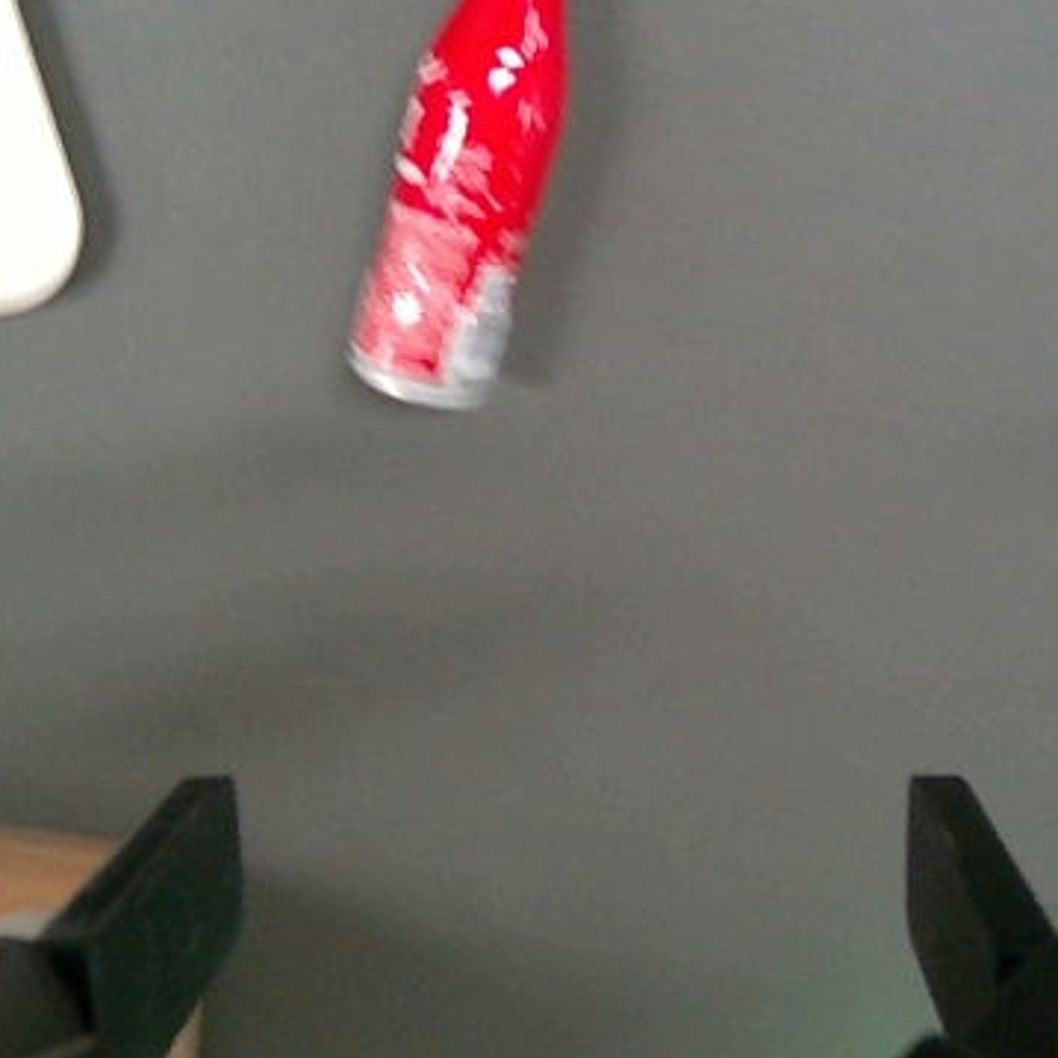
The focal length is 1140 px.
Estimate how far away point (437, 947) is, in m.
0.528
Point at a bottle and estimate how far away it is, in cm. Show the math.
Location: (484, 119)
Opposite edges: (409, 110), (551, 147)
Size in the image = sqrt((551 - 409)^2 + (147 - 110)^2) = 147 px
Actual size ≈ 4.9 cm
Distance = focal length * actual size / size in the image = 1140 * 4.9 / 147 = 38.0 cm
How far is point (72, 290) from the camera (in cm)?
43.6
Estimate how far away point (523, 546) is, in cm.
47.0
